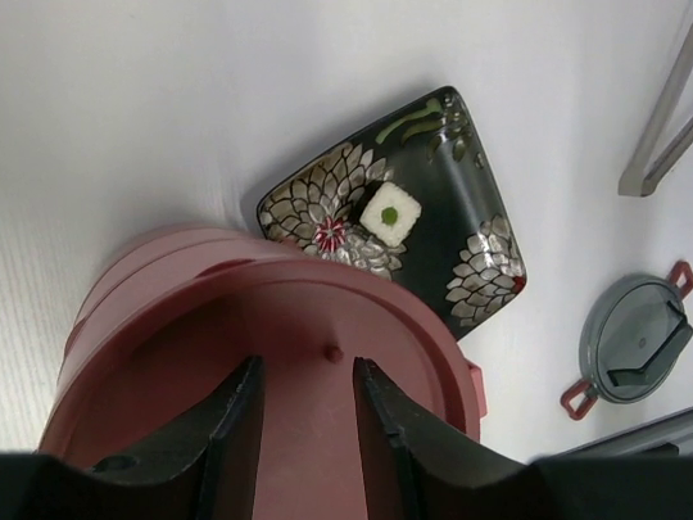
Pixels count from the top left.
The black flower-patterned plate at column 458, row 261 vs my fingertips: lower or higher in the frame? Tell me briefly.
The black flower-patterned plate at column 458, row 261 is higher in the frame.
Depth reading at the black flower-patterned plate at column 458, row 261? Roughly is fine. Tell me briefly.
43 cm from the camera.
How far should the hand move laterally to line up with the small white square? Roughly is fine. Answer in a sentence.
I'd say 6 cm to the right.
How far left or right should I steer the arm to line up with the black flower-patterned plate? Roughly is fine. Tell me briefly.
12 cm to the right or so.
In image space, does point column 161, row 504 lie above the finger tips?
No.
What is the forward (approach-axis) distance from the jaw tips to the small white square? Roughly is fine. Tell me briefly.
22 cm forward.
